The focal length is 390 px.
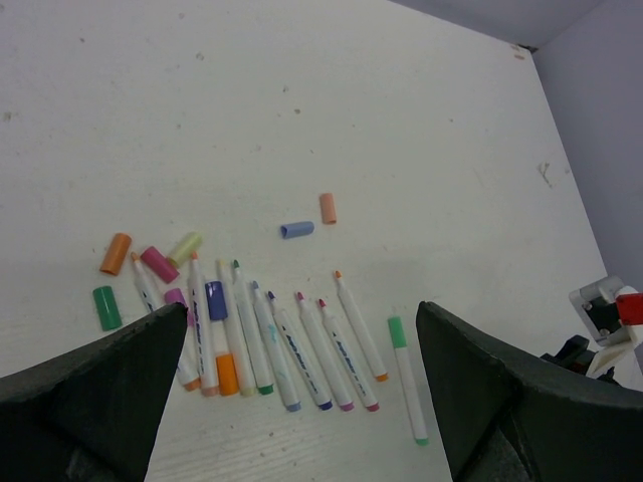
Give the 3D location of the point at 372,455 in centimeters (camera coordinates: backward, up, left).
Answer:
(-34.8, -18.9, -4.0)

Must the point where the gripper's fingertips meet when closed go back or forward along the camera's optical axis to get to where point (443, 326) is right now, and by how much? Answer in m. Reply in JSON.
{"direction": "back", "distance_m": 0.030}

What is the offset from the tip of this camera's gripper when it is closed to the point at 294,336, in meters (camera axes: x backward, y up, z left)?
(-0.186, -0.055, 0.020)

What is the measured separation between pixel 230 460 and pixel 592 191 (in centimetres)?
73.3

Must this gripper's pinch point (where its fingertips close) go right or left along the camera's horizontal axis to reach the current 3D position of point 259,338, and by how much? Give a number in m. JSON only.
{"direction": "left", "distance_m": 0.047}

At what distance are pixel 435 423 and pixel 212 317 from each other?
248 millimetres

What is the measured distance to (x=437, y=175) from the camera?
19.69 inches

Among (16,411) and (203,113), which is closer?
(16,411)

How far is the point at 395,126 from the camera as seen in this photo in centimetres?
48.7

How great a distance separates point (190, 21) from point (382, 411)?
420 millimetres

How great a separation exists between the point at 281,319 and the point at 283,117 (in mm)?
208

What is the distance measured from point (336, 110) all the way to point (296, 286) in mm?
212

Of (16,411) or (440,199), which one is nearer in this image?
(16,411)

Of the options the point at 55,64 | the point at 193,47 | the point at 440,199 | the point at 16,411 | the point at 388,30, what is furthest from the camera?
the point at 388,30

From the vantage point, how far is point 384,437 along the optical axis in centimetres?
35.9

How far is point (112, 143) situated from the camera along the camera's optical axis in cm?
31.4

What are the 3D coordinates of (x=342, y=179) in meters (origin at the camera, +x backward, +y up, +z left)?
(-0.421, 0.070, -0.015)

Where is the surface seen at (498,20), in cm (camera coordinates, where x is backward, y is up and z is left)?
(-66.9, 38.6, -29.5)

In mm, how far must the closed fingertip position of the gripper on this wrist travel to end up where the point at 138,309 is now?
195

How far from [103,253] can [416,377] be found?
0.306 metres

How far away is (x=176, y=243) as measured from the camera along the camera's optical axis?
1.040 ft

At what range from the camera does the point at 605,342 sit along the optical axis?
0.258 meters

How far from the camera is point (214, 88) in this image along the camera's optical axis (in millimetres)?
375

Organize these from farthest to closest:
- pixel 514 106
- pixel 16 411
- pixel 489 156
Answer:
pixel 514 106 > pixel 489 156 > pixel 16 411

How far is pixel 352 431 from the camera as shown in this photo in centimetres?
34.5

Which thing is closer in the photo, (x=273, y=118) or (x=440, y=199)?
(x=273, y=118)

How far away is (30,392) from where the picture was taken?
7.2 cm
